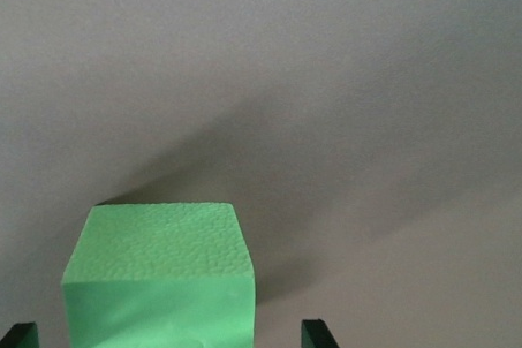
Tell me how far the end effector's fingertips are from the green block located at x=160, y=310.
3.3 cm.
